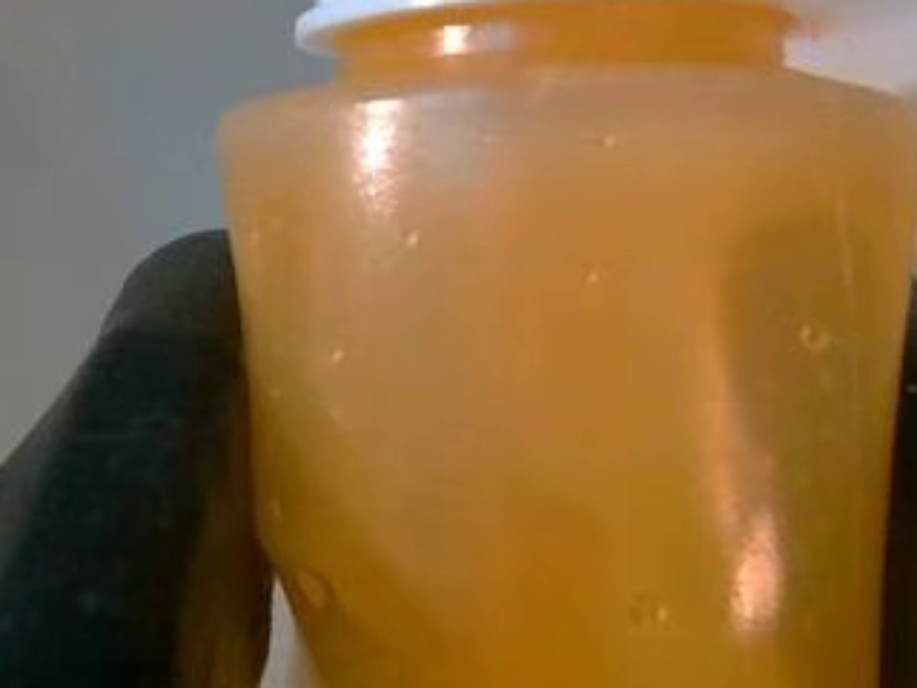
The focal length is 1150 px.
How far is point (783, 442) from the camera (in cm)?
6.6
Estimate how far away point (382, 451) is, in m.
0.07
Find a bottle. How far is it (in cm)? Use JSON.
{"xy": [574, 253], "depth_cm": 6.4}
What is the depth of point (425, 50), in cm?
7.1
